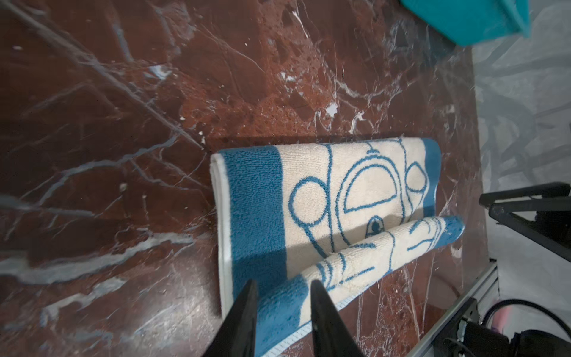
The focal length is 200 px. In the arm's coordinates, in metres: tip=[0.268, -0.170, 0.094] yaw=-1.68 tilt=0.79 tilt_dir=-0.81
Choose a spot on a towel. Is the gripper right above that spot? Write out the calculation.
Towel: at (306, 200)
Going straight down, the gripper lands at: (232, 259)
Offset right in the picture ≈ 0.069 m
Offset up in the picture ≈ 0.041 m
Picture right, in the arm's axes = (cos(yaw), sin(yaw)) = (cos(-1.68), sin(-1.68)) = (-0.109, -0.994)
Picture up, in the arm's axes = (-sin(yaw), cos(yaw)) = (0.994, -0.109)
Move = offset right × picture right + offset up × picture up = 0.069 × (-0.109, -0.994) + 0.041 × (0.994, -0.109) = (0.033, -0.073) m
Goal = tip + move = (0.268, -0.170) + (0.033, -0.073) = (0.301, -0.243) m
Distance to move = √(0.033² + (-0.073)²) = 0.080 m
Lined up (within 0.02 m)? 0.080 ≥ 0.02, so no
